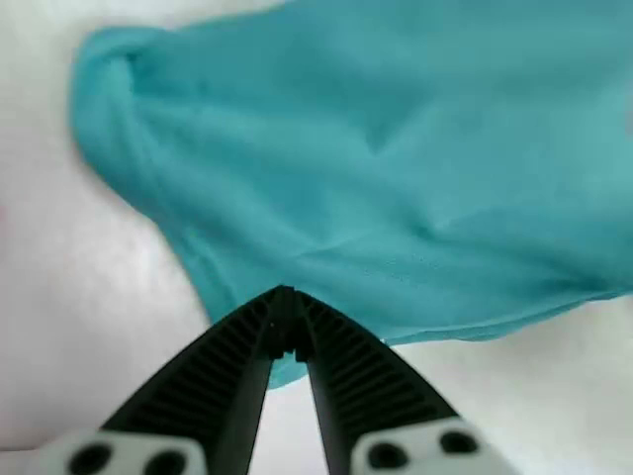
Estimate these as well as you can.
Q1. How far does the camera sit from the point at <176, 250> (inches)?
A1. 7.0 inches

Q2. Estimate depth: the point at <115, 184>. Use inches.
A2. 6.6 inches

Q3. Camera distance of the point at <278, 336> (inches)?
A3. 4.6 inches

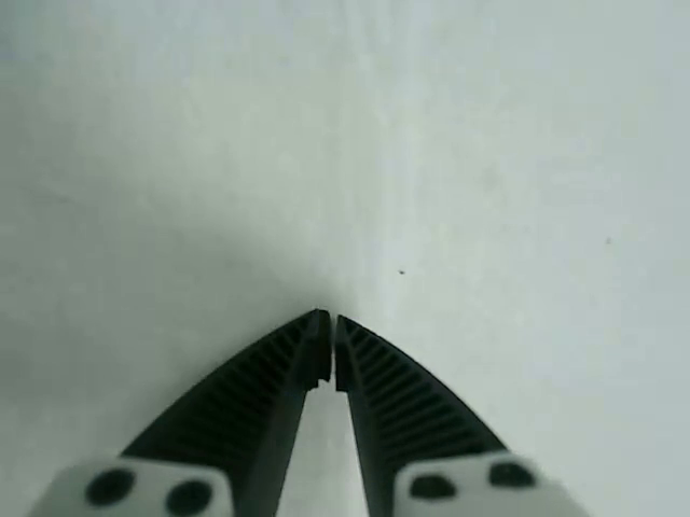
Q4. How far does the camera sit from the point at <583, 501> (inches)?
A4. 5.7 inches

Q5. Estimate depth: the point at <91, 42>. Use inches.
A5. 4.1 inches

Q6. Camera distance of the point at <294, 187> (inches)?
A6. 4.6 inches

